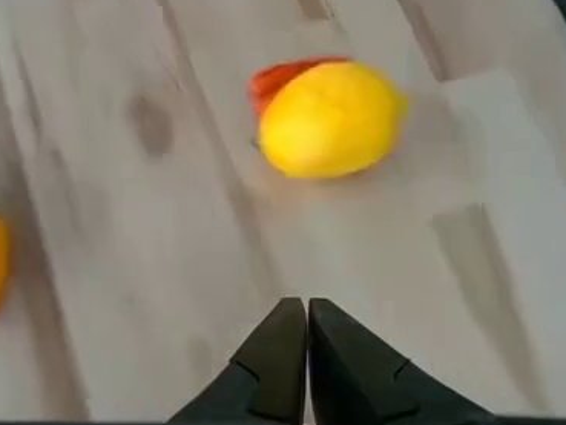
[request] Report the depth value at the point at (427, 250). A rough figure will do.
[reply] About 249 mm
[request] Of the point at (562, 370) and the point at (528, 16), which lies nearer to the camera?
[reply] The point at (562, 370)
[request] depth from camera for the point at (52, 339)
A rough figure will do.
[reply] About 214 mm
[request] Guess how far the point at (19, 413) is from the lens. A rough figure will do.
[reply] About 203 mm
